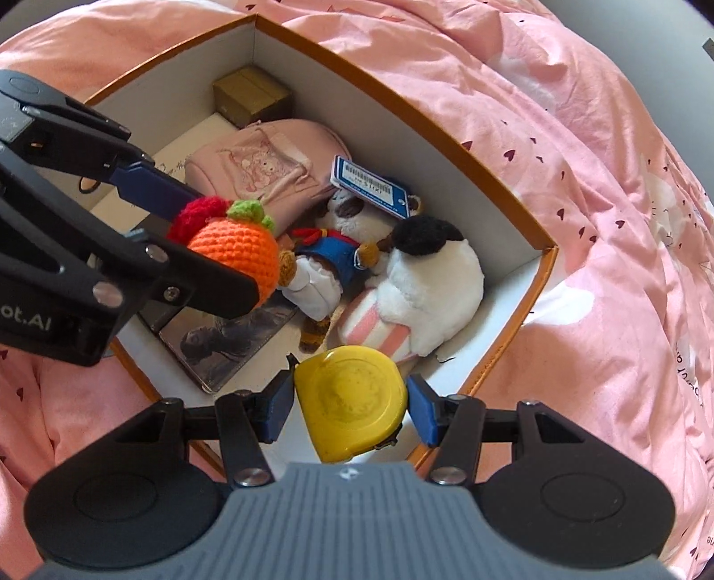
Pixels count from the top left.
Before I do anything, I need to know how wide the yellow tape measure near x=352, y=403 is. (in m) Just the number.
0.044
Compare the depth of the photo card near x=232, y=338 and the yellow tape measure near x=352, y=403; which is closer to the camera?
yellow tape measure
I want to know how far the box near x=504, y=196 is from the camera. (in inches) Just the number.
7.5
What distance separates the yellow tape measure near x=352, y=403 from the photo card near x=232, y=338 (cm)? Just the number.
12.1
